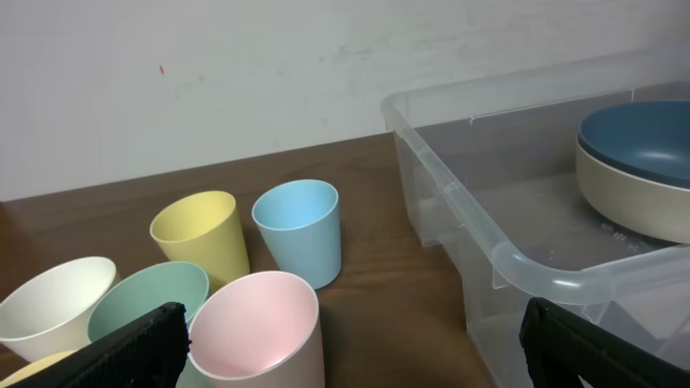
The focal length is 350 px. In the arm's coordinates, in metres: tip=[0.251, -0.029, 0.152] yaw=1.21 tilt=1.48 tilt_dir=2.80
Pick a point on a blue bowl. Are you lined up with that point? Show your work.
Blue bowl: pixel (637, 136)
Where the gripper would land if it went straight down: below the picture
Offset right in the picture ≈ 0.296 m
Offset up in the picture ≈ 0.283 m
Picture right, in the arm's axes = (cos(yaw), sin(yaw)) = (cos(1.21), sin(1.21)) = (0.353, 0.936)
Picture up, in the arm's axes = (-sin(yaw), cos(yaw)) = (-0.936, 0.353)
Move = offset right × picture right + offset up × picture up = 0.296 × (0.353, 0.936) + 0.283 × (-0.936, 0.353) = (-0.160, 0.377) m
Goal = tip + move = (0.251, -0.029) + (-0.160, 0.377) = (0.091, 0.348) m
Distance to move = √((-0.160)² + 0.377²) = 0.410 m
Lined up (within 0.02 m)? 0.410 ≥ 0.02, so no
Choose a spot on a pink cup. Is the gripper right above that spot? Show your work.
Pink cup: pixel (259, 330)
Where the gripper would land if it went straight down: below the picture
Offset right in the picture ≈ -0.077 m
Offset up in the picture ≈ 0.095 m
Picture right, in the arm's axes = (cos(yaw), sin(yaw)) = (cos(1.21), sin(1.21)) = (0.353, 0.936)
Picture up, in the arm's axes = (-sin(yaw), cos(yaw)) = (-0.936, 0.353)
Move = offset right × picture right + offset up × picture up = -0.077 × (0.353, 0.936) + 0.095 × (-0.936, 0.353) = (-0.116, -0.039) m
Goal = tip + move = (0.251, -0.029) + (-0.116, -0.039) = (0.135, -0.068) m
Distance to move = √((-0.116)² + (-0.039)²) = 0.122 m
Lined up (within 0.02 m)? 0.122 ≥ 0.02, so no
